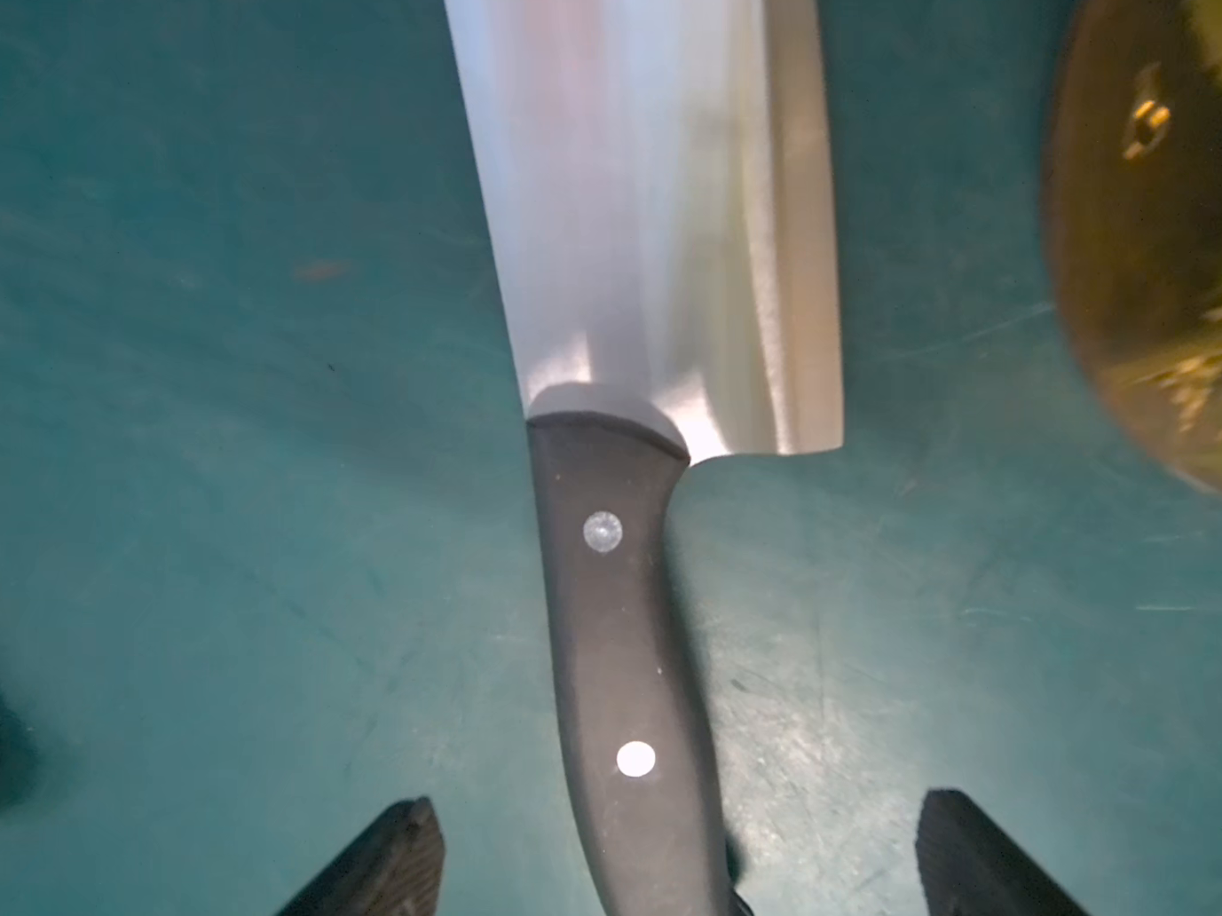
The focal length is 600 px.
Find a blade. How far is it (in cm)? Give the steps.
Location: (630, 5)
Edges: (481, 184), (828, 149)
Size in the image = √((828 − 481)² + (184 − 149)²) = 349 px
True size ≈ 7.0 cm
Depth = focal length × true size / size in the image = 600 × 7.0 / 349 = 12.0 cm
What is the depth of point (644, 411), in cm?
12.8
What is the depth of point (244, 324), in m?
0.129
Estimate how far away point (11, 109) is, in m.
0.120
